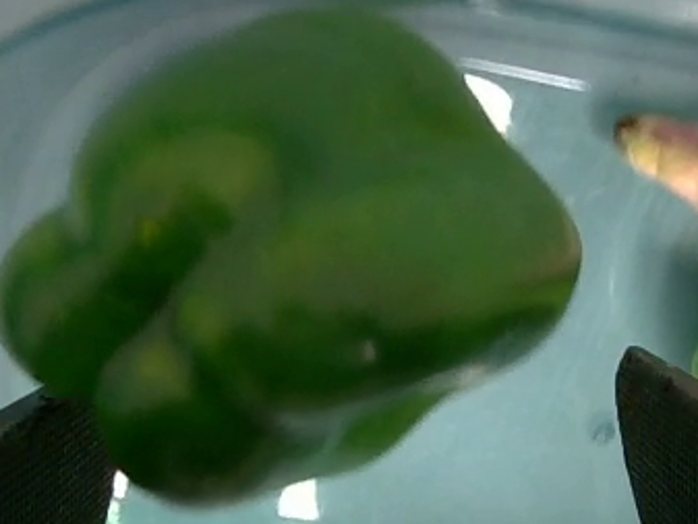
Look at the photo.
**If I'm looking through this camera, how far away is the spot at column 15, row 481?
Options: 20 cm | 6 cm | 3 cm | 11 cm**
11 cm

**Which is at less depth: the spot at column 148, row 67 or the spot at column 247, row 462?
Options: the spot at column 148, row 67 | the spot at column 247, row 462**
the spot at column 247, row 462

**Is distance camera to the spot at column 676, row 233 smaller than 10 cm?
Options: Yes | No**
No

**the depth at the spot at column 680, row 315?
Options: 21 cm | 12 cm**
21 cm

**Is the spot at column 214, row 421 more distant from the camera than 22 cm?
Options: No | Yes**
No

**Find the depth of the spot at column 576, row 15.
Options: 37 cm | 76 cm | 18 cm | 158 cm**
18 cm

